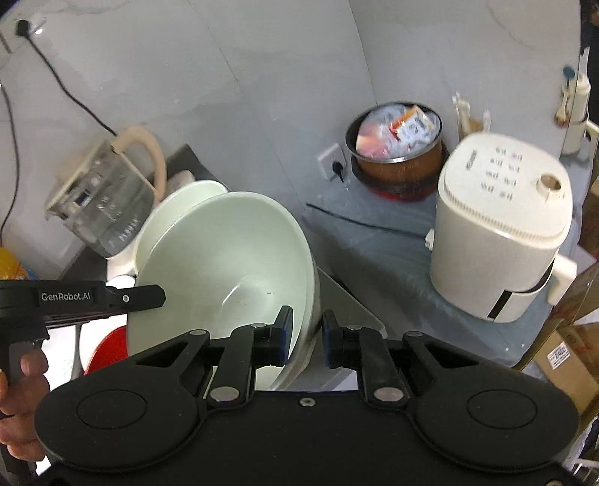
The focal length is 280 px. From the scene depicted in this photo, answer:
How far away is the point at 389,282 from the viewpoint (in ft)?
1.800

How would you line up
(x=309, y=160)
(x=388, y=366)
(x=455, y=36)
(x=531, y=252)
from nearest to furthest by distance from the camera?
(x=388, y=366) → (x=531, y=252) → (x=455, y=36) → (x=309, y=160)

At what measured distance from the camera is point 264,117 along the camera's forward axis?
600 millimetres

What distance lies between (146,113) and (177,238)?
406mm

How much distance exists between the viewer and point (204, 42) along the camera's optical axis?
41.4cm

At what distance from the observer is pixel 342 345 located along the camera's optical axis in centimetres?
9.4

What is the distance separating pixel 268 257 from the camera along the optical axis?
0.192 metres

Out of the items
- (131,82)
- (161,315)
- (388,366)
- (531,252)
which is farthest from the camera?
(131,82)

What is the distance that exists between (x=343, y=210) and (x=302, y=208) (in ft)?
0.693

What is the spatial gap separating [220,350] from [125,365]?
0.033 m

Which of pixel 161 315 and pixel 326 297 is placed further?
pixel 326 297

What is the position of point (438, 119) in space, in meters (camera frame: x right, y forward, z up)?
(0.287, 0.517, 0.279)

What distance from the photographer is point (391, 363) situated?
0.229 feet

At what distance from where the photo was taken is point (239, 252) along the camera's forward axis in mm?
197

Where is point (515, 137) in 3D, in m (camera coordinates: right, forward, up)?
(0.475, 0.470, 0.249)

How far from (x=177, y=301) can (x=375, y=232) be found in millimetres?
482

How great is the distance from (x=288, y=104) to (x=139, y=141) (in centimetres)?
37.5

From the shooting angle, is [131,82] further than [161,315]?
Yes

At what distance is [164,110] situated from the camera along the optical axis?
44.6 cm

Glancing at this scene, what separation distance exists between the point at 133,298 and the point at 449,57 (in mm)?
707

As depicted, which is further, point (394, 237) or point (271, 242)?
point (394, 237)

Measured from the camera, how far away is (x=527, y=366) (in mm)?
370

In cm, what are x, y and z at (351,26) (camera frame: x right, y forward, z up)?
(11.9, 57.4, 59.4)
